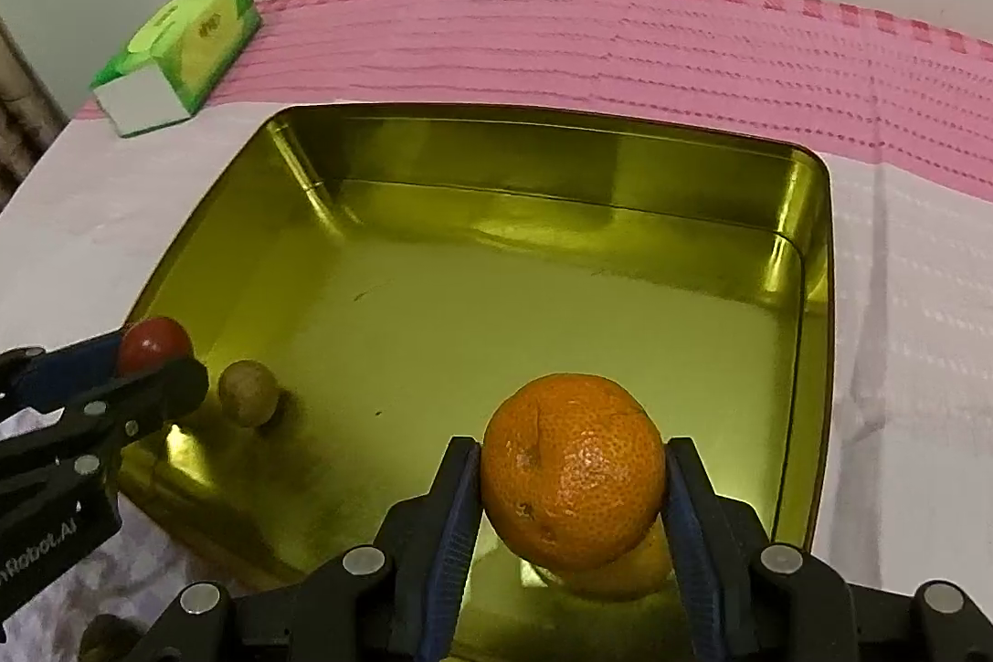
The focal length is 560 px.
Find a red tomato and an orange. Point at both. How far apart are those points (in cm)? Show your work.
Red tomato: at (153, 341), depth ≈ 14.5 cm
Orange: at (570, 448), depth ≈ 10.2 cm
Difference across the image ≈ 13.5 cm
Depth difference = 14.5 − 10.2 = 4.3 cm
Distance = √(difference across the image² + depth difference²) = √(13.5² + 4.3²) = 14.2 cm
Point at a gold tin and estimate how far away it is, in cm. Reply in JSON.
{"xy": [407, 263], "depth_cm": 22.7}
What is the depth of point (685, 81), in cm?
27.2
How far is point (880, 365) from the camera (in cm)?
17.6
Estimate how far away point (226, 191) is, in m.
0.205
